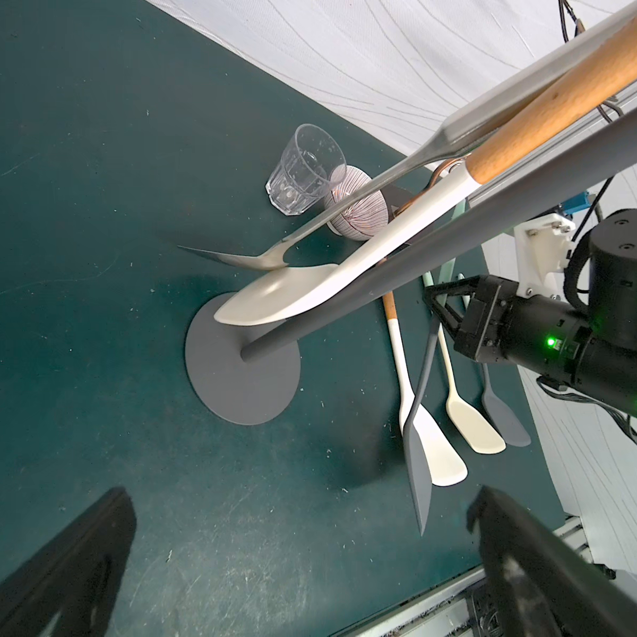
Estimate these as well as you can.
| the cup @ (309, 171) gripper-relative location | right 0.2 inches; up 1.2 inches; forward 15.6 inches |
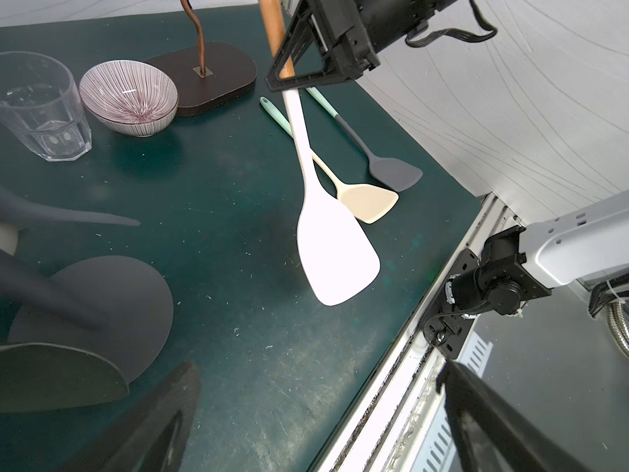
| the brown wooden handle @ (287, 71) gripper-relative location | left 1.2 inches; up 3.9 inches; forward 8.3 inches |
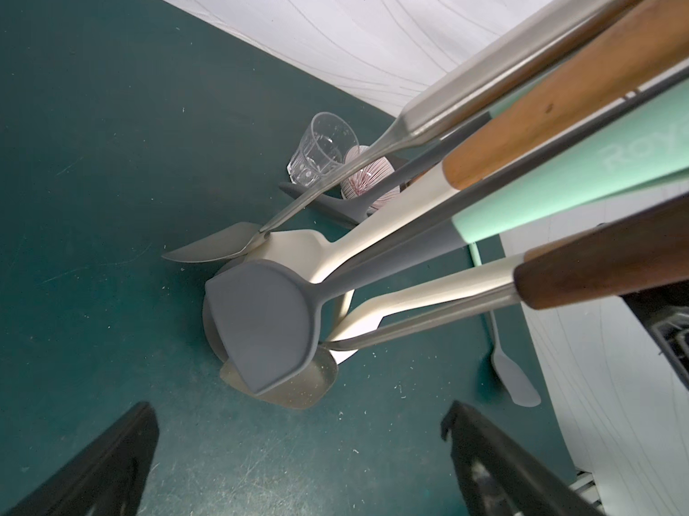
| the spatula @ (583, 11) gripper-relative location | right 3.2 inches; up 4.2 inches; forward 1.8 inches |
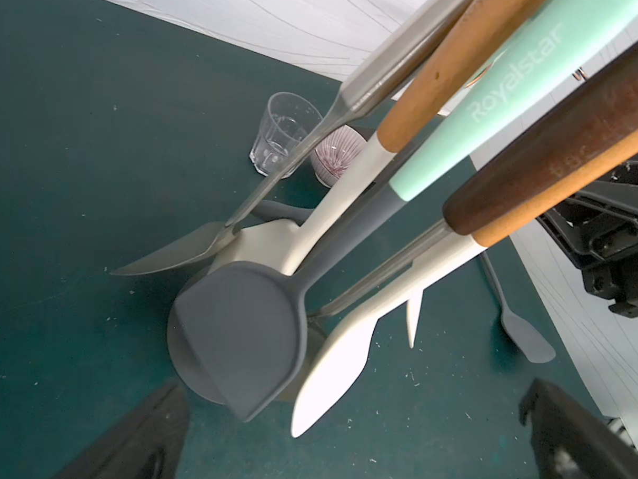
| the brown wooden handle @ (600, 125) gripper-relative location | right 2.8 inches; up 2.3 inches; forward 1.6 inches |
